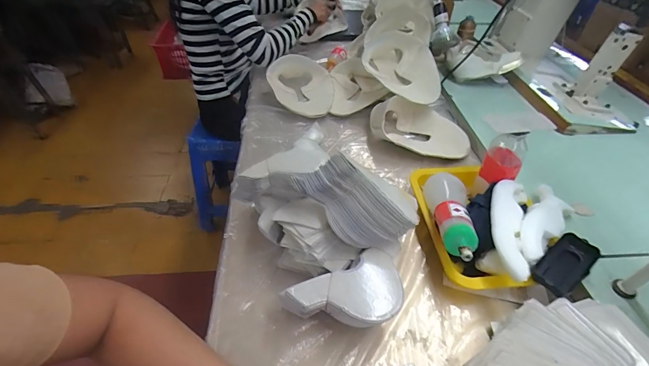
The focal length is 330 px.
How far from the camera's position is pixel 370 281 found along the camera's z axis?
0.427 m

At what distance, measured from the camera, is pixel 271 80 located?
34.96 inches

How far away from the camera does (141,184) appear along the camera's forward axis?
67.73 inches

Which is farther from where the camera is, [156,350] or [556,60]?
[556,60]

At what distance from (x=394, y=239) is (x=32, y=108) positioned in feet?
8.066

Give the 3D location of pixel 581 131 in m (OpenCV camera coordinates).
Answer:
(0.590, -0.117, 0.754)

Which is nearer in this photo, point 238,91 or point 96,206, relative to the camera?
point 238,91

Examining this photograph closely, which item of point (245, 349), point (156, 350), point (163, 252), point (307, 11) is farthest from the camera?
point (163, 252)

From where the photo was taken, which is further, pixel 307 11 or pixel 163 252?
pixel 163 252

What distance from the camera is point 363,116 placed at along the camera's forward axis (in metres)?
0.832

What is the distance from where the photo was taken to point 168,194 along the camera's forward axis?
1.633 m

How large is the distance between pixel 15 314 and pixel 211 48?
94.0 cm

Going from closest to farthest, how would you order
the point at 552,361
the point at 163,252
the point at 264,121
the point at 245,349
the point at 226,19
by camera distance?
1. the point at 552,361
2. the point at 245,349
3. the point at 264,121
4. the point at 226,19
5. the point at 163,252

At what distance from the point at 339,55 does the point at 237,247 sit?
0.719 m

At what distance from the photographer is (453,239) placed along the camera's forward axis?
0.472 m

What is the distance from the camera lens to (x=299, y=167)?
0.552m

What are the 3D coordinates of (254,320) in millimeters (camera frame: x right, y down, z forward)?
(-98, 192, 465)

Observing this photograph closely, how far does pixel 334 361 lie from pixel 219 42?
3.019 ft

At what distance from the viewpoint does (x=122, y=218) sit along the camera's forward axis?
5.067 ft

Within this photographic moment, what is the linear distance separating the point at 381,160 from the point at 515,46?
0.654 meters

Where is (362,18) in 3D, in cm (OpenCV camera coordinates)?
(13.9, -59.7, 120.3)

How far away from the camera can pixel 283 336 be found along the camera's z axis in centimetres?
45.0

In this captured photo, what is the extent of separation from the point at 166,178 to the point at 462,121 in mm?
1446
